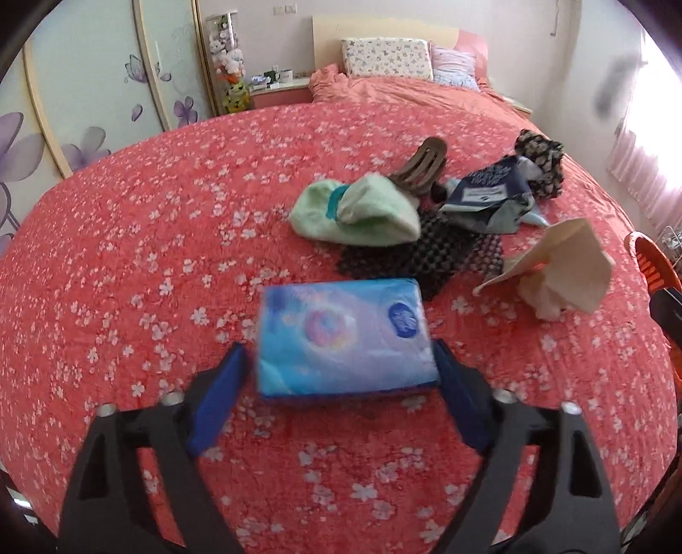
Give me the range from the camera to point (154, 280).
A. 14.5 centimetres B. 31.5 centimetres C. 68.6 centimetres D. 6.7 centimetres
A
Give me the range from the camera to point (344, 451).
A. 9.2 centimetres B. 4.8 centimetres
A
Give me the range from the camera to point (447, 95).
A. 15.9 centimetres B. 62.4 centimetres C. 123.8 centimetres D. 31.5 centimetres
C
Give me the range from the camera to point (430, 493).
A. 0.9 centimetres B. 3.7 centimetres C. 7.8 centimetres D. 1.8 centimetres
C
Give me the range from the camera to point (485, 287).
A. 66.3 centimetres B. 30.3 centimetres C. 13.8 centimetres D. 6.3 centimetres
C
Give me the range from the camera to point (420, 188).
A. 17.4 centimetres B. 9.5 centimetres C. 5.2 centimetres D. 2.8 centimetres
A
